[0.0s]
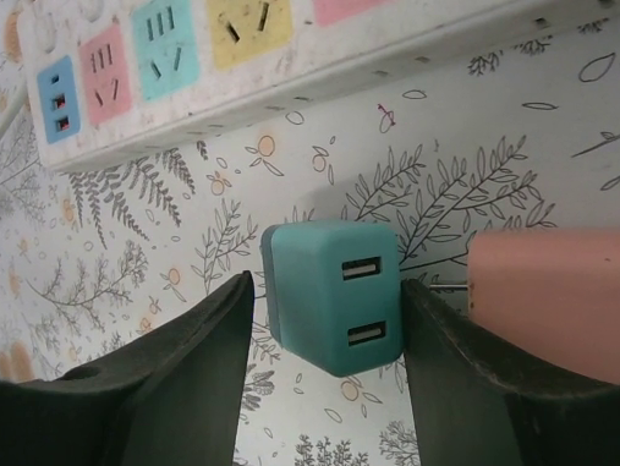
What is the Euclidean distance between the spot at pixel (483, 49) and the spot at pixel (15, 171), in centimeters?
Around 33.2 cm.
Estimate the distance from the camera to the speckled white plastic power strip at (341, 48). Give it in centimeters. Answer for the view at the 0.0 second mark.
Around 12.3 cm.
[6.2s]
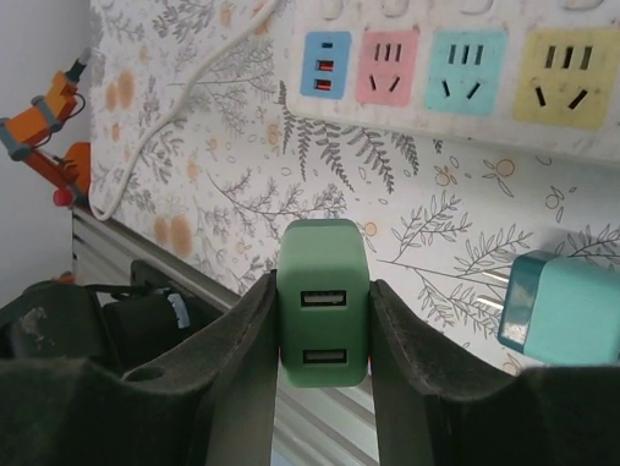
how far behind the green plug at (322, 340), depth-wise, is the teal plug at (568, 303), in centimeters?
Around 4.7 cm.
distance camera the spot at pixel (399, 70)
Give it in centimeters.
Around 22.1 cm.
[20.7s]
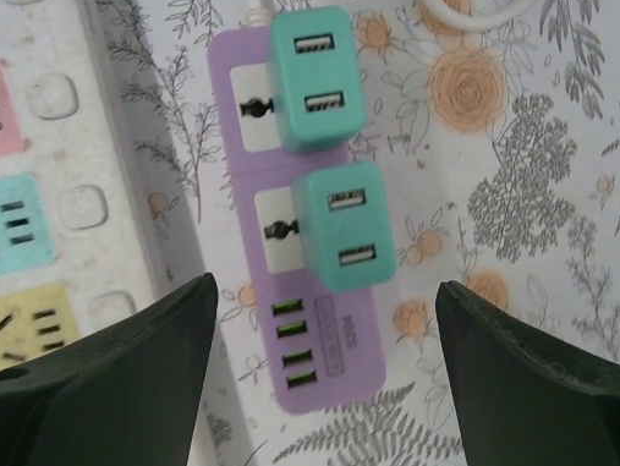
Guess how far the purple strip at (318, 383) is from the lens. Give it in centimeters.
Around 20.2 cm.
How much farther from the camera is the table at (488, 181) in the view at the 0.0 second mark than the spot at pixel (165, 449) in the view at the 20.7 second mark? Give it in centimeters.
2.6 cm.
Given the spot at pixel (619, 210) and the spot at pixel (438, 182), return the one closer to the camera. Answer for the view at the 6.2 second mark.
The spot at pixel (619, 210).
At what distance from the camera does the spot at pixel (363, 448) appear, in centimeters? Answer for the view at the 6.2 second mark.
Around 30.8 cm.
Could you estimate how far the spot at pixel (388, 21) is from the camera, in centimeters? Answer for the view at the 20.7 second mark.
Around 22.6 cm.
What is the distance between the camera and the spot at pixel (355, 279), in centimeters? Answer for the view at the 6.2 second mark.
Around 12.9 cm.
